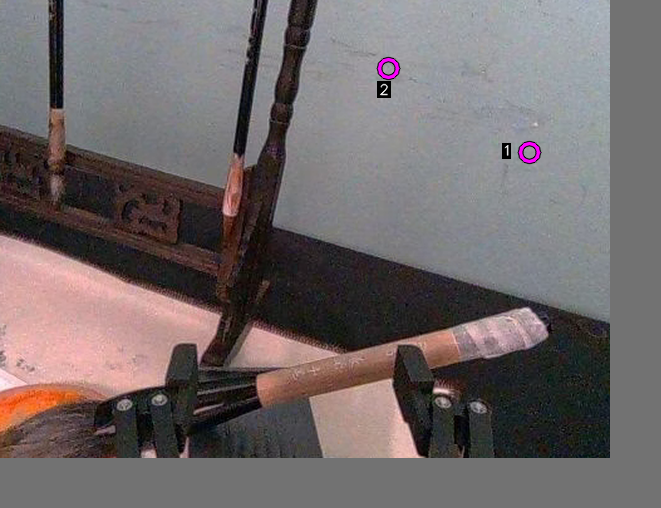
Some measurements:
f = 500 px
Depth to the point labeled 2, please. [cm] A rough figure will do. 41
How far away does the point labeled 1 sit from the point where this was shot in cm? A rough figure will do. 41
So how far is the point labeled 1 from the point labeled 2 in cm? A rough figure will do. 13
